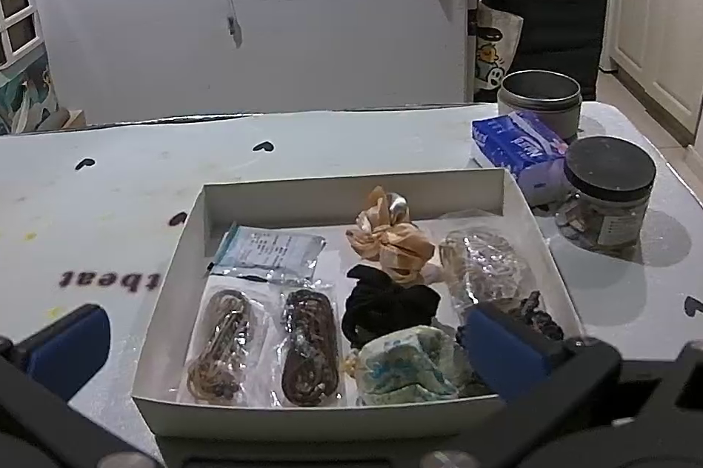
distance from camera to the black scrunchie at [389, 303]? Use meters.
0.421 m
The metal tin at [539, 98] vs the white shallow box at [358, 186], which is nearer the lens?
the white shallow box
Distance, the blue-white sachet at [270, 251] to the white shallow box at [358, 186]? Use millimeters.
112 mm
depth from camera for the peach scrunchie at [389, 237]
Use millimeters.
497 mm
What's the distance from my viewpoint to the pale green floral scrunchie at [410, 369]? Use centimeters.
35.0 cm
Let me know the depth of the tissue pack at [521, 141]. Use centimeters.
56.5 cm
